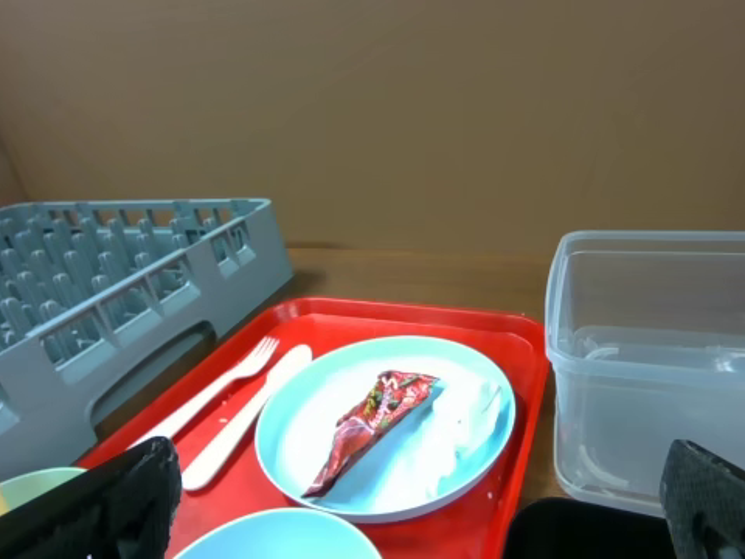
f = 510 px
- L/R of the white scrap at column 471, row 407 w.r.t. gripper: right
- the white scrap at column 471, row 407 forward offset from the jaw tips along the tool axis: 0.229 m
